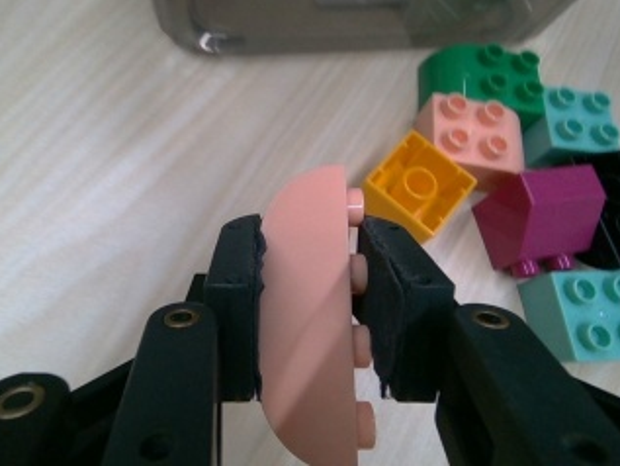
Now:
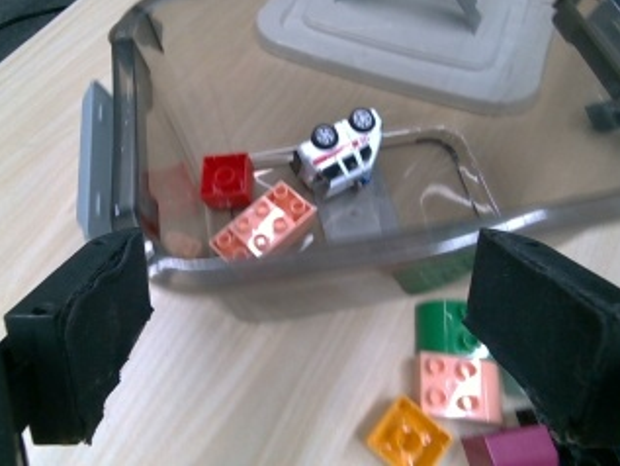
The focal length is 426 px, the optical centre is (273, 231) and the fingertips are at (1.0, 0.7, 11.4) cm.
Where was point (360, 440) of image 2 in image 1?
[357, 187]
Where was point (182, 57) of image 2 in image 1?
out of view
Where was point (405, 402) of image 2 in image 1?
[416, 138]
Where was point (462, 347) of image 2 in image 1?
[487, 91]
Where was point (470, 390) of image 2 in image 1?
[495, 134]
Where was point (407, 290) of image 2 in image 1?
[413, 38]
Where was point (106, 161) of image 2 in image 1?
out of view
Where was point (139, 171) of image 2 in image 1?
out of view
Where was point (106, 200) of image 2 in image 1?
out of view
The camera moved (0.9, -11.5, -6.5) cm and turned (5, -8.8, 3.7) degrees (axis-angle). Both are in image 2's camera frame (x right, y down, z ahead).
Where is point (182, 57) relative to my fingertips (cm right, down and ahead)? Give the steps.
Same point in image 1: out of view, so can't triangulate
Depth ≈ 23.7 cm
Right of the camera = (x − centre x) × depth / focal length = (182 − 273) × 23.7 / 426 = -5.1 cm
Down from the camera = (y − centre y) × depth / focal length = (57 − 231) × 23.7 / 426 = -9.7 cm
Offset = (right, down, depth) − fingertips = (-5.1, -9.7, 23.7) − (1.0, 0.7, 11.4) = (-6.1, -10.4, 12.3) cm
If I closed now, would that point be between the fingertips? no
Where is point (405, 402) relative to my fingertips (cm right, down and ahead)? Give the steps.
Same point in image 1: (416, 138)
Lens distortion: small
Without the rotation = (416, 138) rotated by (-5, 8.8, -3.7) degrees = (485, 160)
Disparity in y = 160 − 402 = -242 px
Pixels from centre = 160 − 231 = -71 px
Depth = (focal length × move down − pixels from centre × move ahead) / disparity = (426 × (-11.5) − (-71) × (-6.5)) / (-242) = (-4899 − 461.5) / (-242) = -5360.5 / (-242) = 22.2 cm
Right of the camera = (x − centre x) × depth / focal length = (405 − 273) × 22.2 / 426 = 6.9 cm
Down from the camera = (y − centre y) × depth / focal length = (402 − 231) × 22.2 / 426 = 8.9 cm
Offset = (right, down, depth) − fingertips = (6.9, 8.9, 22.2) − (1.0, 0.7, 11.4) = (5.9, 8.2, 10.8) cm
If I closed now, would that point be between the fingertips? no
